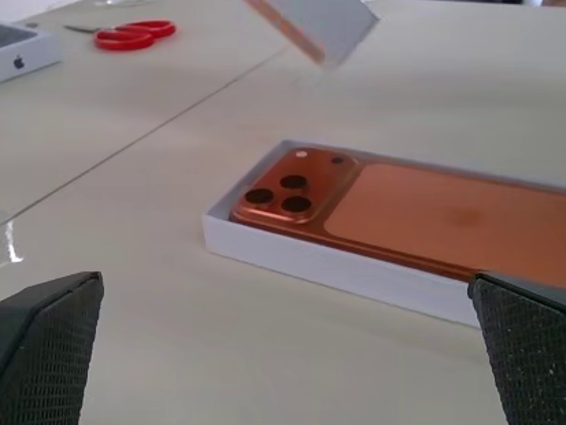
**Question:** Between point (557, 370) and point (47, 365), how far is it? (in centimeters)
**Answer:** 7.2

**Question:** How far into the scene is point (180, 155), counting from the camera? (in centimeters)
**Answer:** 34.7

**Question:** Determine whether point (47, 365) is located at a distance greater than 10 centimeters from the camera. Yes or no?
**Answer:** no

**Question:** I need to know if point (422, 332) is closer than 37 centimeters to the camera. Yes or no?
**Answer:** yes

